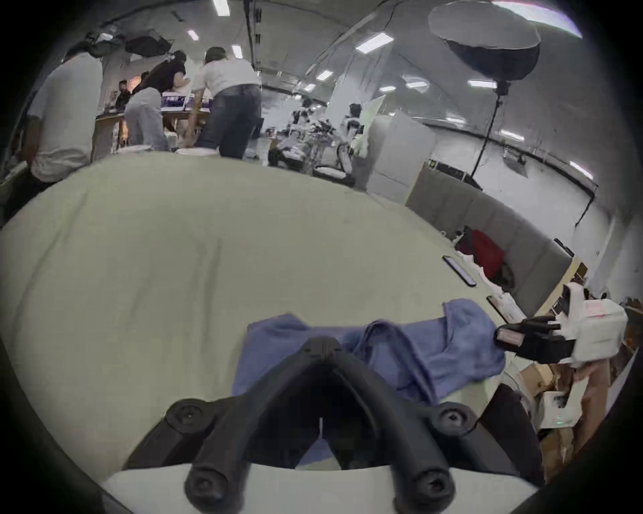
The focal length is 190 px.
How far does pixel (405, 391) sit from pixel (448, 143)?
1. 18.23 m
2. 8.49 m
3. 1.84 m
4. 3.96 m
2.
Tell me the distance between pixel (413, 159) and pixel (394, 164).
1. 0.26 m
2. 0.93 m
3. 0.40 m
4. 0.61 m
3.
Camera distance of pixel (163, 214)?
1. 0.17 m
2. 0.66 m
3. 0.27 m
4. 0.42 m
3.
What's the distance to pixel (405, 391) from the camera position?
1. 0.25 m
2. 0.15 m
3. 0.05 m
4. 0.09 m
2.
Which is the more faraway one, pixel (444, 118) or pixel (203, 325)?
1. pixel (444, 118)
2. pixel (203, 325)
1.
Compared with pixel (448, 143), is pixel (394, 164) closer to the camera?
1. No
2. Yes
2.
From this vantage point, how far off is pixel (413, 159)?
1. 5.77 m
2. 2.86 m
2.
